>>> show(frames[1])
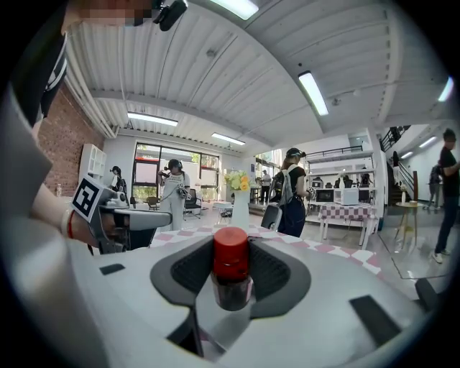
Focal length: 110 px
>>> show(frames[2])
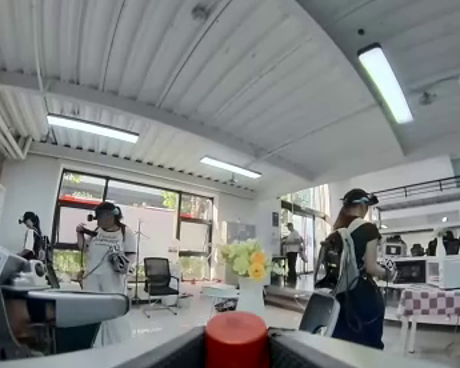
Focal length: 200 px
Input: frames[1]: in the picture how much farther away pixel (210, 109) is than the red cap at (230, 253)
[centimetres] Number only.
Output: 228
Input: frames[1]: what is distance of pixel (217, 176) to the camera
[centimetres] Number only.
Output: 491
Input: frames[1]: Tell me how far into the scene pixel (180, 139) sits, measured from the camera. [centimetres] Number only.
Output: 382
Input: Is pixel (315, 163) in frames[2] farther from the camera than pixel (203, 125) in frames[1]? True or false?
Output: true
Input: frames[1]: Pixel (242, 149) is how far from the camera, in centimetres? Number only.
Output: 491
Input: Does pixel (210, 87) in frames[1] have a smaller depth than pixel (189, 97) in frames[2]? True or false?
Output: true
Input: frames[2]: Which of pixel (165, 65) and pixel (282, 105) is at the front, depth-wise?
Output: pixel (165, 65)
